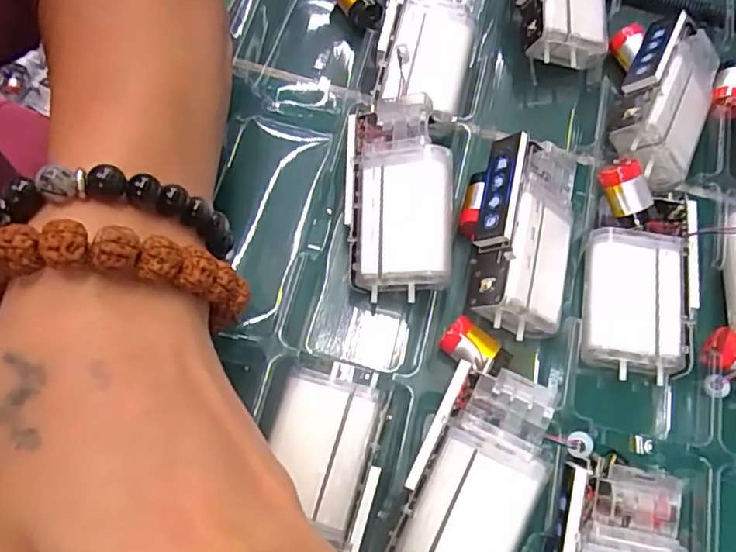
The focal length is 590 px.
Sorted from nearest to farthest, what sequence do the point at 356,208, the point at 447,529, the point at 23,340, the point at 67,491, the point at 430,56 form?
the point at 67,491 → the point at 23,340 → the point at 447,529 → the point at 356,208 → the point at 430,56

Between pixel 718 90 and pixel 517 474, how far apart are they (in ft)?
0.682

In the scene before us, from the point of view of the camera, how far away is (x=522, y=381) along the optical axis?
0.687ft

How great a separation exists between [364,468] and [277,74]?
195mm

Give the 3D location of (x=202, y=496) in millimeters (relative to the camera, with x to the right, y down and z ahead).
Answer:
(-36, 48, 133)

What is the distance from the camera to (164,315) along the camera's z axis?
6.47 inches

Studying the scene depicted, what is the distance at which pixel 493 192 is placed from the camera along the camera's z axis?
0.791ft

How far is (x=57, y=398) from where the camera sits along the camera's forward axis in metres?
0.138

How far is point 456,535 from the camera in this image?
204 mm

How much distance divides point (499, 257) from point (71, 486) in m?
0.160

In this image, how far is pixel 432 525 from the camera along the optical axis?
0.206 meters

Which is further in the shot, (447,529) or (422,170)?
(422,170)

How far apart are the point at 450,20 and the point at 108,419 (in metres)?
0.229

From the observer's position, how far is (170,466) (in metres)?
0.134

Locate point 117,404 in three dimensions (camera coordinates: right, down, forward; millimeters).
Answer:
(-57, 29, 140)

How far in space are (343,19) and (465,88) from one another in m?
0.073

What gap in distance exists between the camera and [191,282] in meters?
0.169

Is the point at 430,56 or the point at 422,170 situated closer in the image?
the point at 422,170

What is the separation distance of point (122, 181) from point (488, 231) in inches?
5.29

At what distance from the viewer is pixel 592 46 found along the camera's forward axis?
0.272 metres

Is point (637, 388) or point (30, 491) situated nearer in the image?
point (30, 491)

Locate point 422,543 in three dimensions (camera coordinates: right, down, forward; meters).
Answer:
(0.019, 0.092, 0.205)

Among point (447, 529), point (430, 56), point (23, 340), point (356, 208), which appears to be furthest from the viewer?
point (430, 56)
